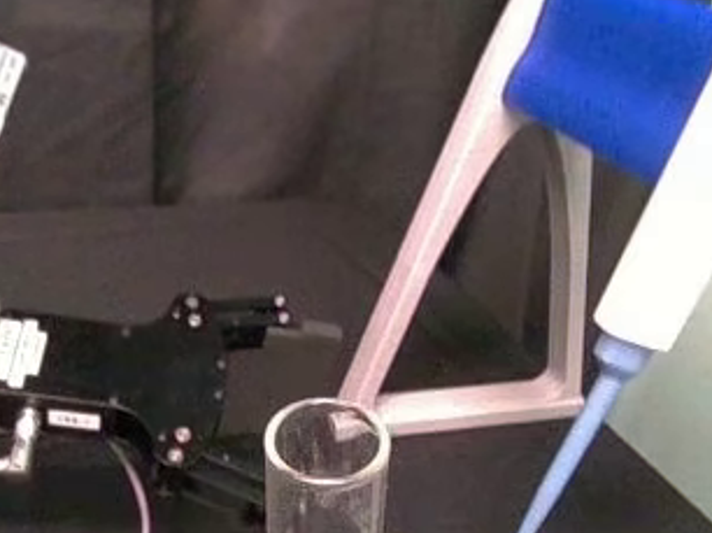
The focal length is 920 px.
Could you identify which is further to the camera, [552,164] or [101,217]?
[101,217]

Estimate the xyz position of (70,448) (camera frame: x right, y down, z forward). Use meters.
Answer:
(-0.156, 0.099, 0.485)

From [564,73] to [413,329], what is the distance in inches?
10.69

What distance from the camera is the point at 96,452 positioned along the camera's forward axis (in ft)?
1.597

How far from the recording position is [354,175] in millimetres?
856

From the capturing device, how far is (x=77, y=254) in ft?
2.315

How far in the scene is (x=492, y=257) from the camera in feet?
3.091

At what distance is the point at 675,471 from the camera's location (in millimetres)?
965

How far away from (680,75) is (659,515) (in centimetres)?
26.0

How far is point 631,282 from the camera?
1.109 ft

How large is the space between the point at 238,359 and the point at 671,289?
0.327m

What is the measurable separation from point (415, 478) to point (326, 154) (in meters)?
0.392

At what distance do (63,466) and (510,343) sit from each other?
0.334 m

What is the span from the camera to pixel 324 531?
0.433ft

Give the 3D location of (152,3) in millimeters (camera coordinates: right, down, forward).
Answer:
(-163, -210, 721)

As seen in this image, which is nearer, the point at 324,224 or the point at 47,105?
the point at 47,105

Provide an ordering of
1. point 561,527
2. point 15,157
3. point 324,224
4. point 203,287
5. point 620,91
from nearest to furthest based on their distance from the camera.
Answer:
point 620,91 → point 561,527 → point 203,287 → point 15,157 → point 324,224

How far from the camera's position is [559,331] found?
1.898 feet

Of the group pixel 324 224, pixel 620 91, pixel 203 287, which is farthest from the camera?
pixel 324 224

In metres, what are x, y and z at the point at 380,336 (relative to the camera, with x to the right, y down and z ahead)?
(0.013, 0.040, 0.522)

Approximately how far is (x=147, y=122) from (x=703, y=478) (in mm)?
633

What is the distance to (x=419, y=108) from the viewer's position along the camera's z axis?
0.834 metres

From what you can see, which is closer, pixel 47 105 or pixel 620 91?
pixel 620 91
